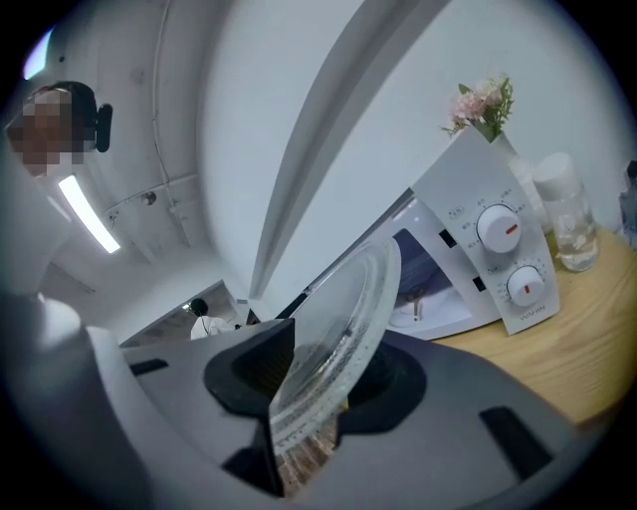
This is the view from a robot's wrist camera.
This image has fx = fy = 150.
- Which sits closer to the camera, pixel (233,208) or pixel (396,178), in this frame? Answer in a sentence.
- The nearer one is pixel (396,178).
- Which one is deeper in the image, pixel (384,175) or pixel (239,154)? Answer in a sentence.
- The more distant is pixel (239,154).
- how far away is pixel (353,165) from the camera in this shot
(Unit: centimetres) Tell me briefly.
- Estimated at 60.3 cm.
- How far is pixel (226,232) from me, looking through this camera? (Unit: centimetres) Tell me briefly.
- 168.0 cm from the camera.
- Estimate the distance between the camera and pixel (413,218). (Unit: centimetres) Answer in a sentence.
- It's 15.9 cm away.
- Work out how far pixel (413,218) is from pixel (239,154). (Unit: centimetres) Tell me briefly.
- About 108.6 cm.
